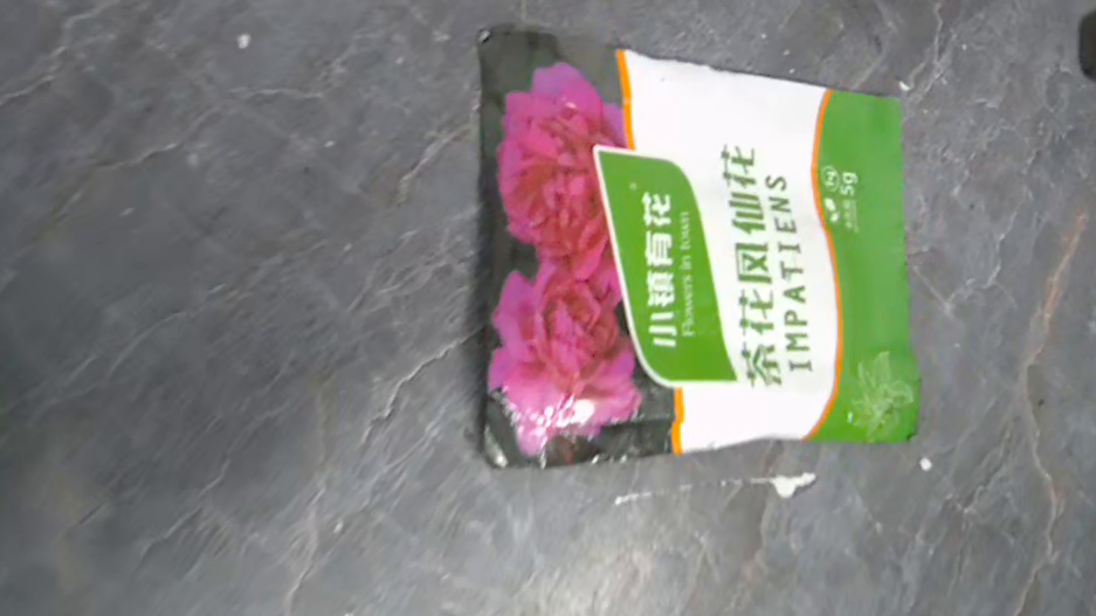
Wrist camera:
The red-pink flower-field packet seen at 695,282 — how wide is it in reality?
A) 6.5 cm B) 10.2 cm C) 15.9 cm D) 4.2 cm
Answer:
B
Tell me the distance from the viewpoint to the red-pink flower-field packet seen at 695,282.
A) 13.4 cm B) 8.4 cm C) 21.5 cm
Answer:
C
